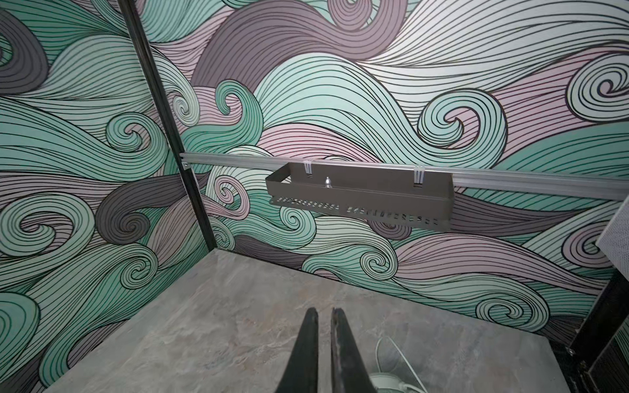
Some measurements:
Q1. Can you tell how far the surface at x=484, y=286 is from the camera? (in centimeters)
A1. About 57.7 centimeters

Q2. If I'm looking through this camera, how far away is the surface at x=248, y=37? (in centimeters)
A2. About 56.5 centimeters

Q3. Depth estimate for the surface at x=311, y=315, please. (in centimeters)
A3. About 9.1 centimeters

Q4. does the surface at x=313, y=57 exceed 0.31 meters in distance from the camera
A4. Yes

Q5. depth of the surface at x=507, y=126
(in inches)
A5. About 16.7 inches

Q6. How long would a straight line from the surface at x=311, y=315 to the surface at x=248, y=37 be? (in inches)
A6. About 26.0 inches

